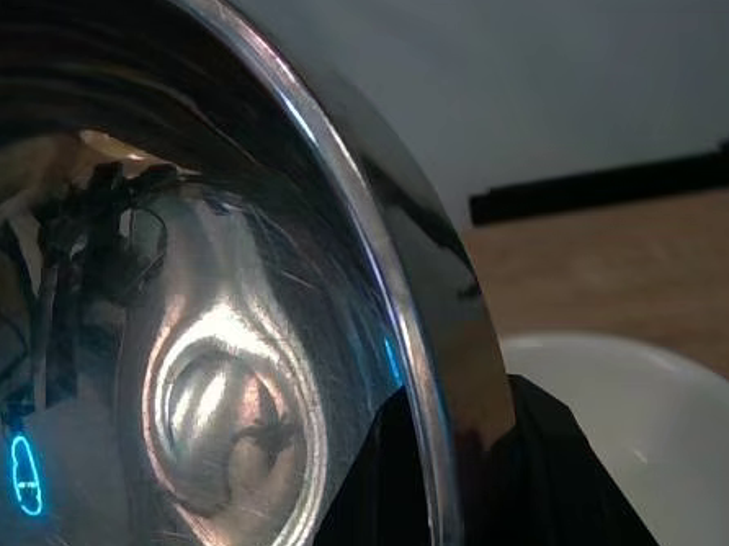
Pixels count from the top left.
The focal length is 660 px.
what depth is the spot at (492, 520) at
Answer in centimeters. 6.8
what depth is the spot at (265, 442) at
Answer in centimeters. 12.5
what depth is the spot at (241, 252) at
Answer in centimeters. 12.8
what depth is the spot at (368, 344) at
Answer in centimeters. 11.3
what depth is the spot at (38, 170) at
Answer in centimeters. 14.3
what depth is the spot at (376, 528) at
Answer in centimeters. 6.4
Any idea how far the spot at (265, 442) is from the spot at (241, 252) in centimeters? 3.7
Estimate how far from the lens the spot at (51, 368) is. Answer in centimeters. 15.3
